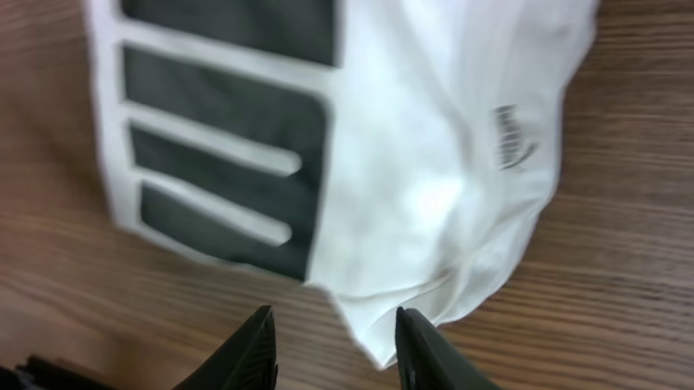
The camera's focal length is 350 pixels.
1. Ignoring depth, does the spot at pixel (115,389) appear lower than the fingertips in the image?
yes
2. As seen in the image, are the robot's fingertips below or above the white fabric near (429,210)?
below
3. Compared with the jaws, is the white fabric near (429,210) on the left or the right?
right
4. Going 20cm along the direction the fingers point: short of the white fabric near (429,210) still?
no
